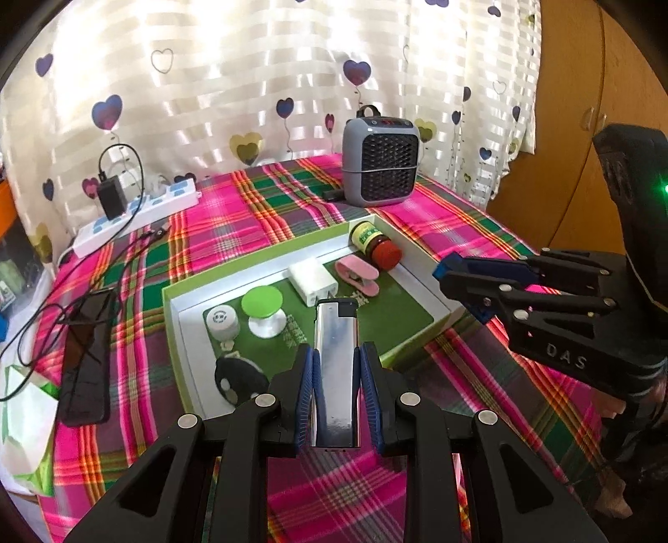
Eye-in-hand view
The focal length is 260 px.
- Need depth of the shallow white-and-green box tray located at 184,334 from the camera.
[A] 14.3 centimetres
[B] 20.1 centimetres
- [B] 20.1 centimetres
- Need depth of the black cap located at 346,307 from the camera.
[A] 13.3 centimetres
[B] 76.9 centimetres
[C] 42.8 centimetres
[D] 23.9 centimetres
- [A] 13.3 centimetres
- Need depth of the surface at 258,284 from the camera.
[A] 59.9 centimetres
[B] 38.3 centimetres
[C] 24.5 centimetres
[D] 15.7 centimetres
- [C] 24.5 centimetres
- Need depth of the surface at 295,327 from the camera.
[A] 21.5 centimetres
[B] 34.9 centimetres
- [A] 21.5 centimetres
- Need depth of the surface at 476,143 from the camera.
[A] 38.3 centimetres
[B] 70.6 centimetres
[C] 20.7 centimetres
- [B] 70.6 centimetres
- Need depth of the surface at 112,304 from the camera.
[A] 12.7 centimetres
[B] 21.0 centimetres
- [B] 21.0 centimetres
